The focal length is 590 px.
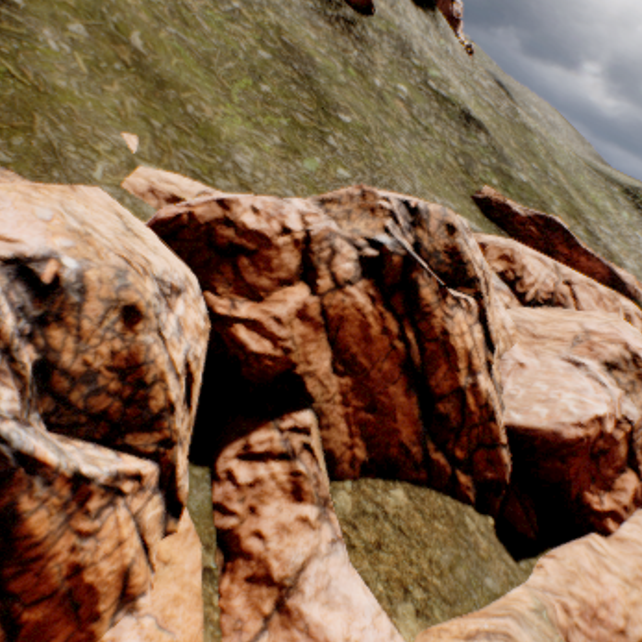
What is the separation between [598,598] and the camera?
877 inches

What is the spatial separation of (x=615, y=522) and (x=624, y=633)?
5.06m

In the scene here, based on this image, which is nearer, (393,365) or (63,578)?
(63,578)

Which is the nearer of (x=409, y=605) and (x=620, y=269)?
(x=409, y=605)

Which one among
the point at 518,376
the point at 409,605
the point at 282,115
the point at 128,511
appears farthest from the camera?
the point at 282,115

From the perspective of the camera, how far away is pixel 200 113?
3119cm

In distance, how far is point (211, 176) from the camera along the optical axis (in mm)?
28687

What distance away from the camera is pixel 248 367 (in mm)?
19672

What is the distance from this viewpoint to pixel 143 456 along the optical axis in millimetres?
14457

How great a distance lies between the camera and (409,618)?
18.8m

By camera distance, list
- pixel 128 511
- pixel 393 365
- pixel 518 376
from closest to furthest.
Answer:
pixel 128 511 < pixel 393 365 < pixel 518 376

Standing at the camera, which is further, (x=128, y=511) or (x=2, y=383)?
(x=128, y=511)

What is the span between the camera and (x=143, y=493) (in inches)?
573

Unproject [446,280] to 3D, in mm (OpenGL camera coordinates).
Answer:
(5552, 1813, -25269)

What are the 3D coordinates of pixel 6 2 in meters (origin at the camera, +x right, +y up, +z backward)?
(-13.69, 14.07, -26.83)

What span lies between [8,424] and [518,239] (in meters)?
43.0

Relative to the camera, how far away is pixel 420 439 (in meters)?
22.7

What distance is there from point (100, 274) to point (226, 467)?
770 centimetres

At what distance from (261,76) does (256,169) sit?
11197mm

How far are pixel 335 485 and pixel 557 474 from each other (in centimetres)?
1070

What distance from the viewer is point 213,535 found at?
1749 cm

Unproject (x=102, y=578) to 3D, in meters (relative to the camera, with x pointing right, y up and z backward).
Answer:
(-4.68, -5.57, -13.63)

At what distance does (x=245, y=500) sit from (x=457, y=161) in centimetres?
4038
